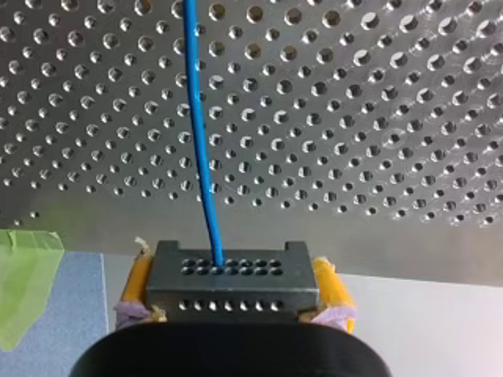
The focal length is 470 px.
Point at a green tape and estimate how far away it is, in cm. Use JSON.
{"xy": [5, 300], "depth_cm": 38.1}
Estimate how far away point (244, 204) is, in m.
0.340
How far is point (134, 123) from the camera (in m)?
0.303
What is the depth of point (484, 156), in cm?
29.7
